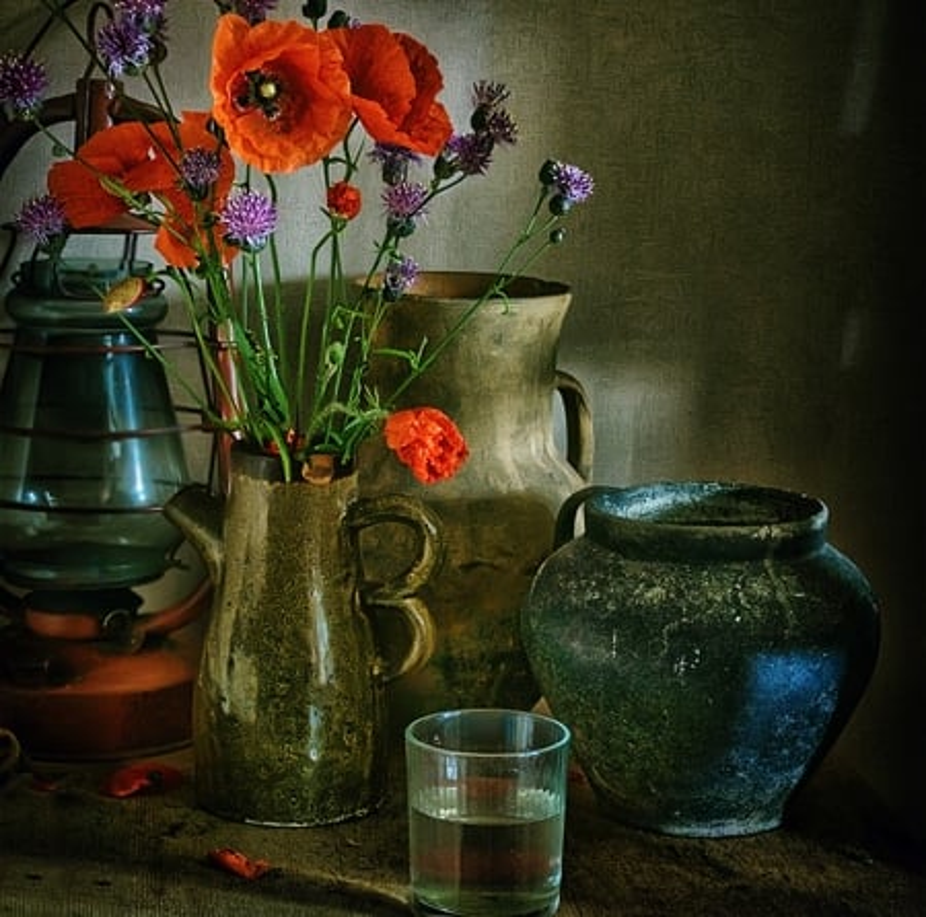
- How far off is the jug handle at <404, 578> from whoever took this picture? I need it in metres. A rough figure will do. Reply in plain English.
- Around 1.4 m.
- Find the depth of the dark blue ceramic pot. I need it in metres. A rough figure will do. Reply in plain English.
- 1.4 m from the camera.
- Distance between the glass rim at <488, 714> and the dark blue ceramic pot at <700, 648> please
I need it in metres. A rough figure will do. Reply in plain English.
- That's roughly 0.1 m.
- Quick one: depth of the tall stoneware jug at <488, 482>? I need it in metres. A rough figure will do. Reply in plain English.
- Somewhere near 1.5 m.
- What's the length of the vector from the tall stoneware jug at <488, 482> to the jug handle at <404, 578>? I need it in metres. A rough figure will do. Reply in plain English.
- It's about 0.1 m.
